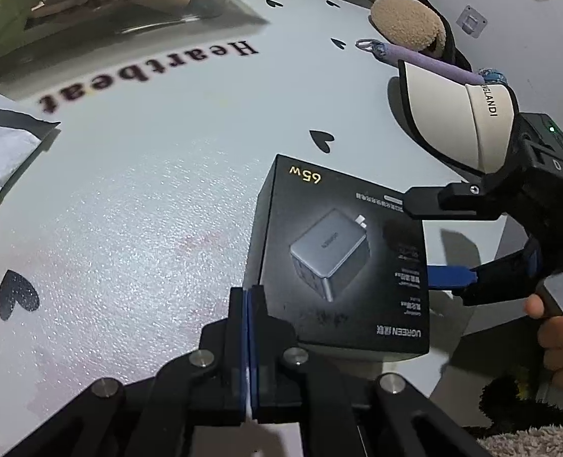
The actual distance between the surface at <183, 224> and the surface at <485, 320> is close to 101.2cm.
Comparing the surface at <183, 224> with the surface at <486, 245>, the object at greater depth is the surface at <486, 245>.
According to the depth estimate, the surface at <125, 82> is 20.6cm from the camera.
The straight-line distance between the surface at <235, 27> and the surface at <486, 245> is 37.8cm.
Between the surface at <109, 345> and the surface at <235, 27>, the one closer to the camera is the surface at <109, 345>.
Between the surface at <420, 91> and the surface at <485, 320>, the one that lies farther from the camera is the surface at <485, 320>.
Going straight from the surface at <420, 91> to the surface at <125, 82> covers 30.1cm.
